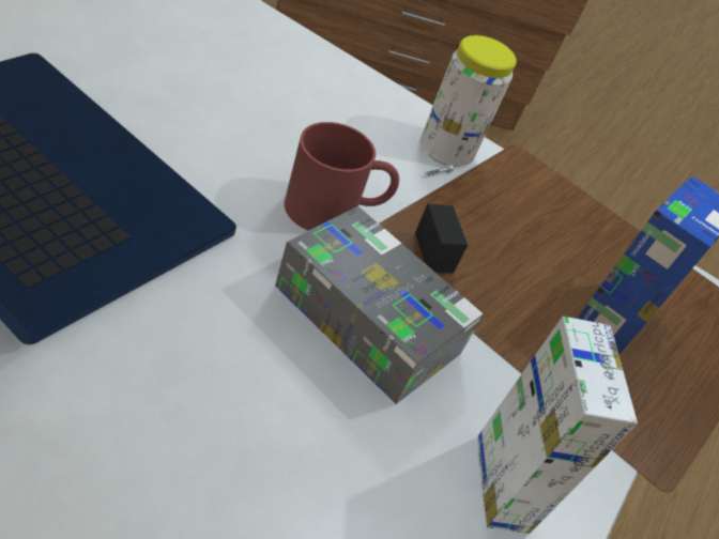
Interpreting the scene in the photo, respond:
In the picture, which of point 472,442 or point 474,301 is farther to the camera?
point 474,301

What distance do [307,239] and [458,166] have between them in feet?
1.059

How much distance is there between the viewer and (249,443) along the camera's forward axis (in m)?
0.623

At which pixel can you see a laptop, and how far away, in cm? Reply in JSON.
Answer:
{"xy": [32, 191], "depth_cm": 73.3}

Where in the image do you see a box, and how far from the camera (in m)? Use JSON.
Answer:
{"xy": [377, 302], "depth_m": 0.681}

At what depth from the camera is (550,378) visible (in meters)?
0.565

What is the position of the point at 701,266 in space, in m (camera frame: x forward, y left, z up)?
(2.318, -1.043, 0.008)

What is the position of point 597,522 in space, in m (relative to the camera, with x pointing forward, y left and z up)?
(0.659, -0.207, -0.220)

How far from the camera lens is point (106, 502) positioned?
0.559m

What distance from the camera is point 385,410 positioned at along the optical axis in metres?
0.682

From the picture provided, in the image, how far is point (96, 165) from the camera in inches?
30.83

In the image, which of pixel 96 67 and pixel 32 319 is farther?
pixel 96 67

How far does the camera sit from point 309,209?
0.795 meters

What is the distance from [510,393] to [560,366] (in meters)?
0.087

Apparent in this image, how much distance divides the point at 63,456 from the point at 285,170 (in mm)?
422

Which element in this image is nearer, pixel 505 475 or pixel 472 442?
pixel 505 475

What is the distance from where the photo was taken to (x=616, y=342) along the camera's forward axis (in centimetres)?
80.4

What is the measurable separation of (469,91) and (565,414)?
46.8cm

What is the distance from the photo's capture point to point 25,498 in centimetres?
54.5
